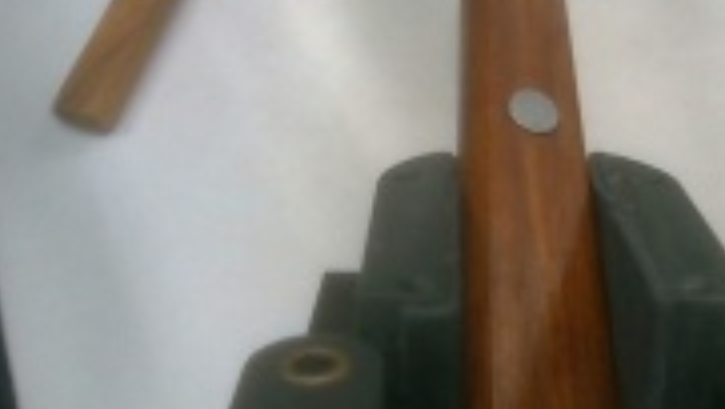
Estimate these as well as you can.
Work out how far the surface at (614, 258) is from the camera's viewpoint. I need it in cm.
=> Roughly 7.9 cm from the viewpoint.
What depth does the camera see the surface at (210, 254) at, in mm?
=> Around 215 mm.
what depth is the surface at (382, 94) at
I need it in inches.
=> It's about 8.8 in away.
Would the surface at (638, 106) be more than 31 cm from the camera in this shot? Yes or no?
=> No.
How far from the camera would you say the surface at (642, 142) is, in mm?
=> The camera is 197 mm from the surface at (642, 142).
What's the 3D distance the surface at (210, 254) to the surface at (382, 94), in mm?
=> Close to 59 mm.
